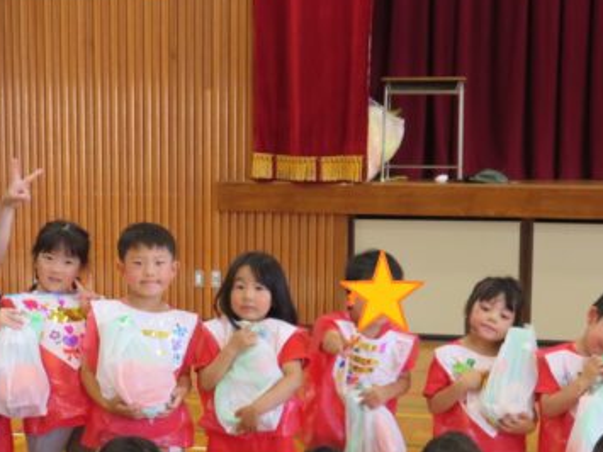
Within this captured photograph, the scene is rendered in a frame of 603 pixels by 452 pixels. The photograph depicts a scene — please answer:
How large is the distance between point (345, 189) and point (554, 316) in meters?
1.64

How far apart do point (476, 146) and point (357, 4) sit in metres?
1.46

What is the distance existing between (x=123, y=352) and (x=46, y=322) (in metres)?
0.29

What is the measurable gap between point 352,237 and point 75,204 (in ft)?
7.13

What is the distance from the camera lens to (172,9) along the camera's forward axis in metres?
9.02

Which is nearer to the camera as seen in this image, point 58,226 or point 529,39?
point 58,226

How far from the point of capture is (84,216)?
9.27 m

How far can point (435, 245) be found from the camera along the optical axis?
27.4 feet

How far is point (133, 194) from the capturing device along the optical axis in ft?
30.2

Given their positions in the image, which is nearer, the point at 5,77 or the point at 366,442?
the point at 366,442

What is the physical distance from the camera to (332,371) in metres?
3.60

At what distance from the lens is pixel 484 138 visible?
9.19 meters

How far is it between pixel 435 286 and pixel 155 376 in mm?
5144

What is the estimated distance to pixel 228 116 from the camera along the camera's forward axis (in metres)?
8.98

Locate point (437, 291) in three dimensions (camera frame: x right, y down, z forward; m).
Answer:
(0.91, 0.44, 8.35)

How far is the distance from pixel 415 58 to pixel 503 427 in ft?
19.6

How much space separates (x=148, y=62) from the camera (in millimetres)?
9080

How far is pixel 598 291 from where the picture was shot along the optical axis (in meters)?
8.12

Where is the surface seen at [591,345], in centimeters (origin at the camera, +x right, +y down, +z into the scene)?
(81, 33, 345)

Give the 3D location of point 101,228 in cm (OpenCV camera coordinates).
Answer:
(-151, 2, 925)

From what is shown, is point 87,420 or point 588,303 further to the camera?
point 588,303
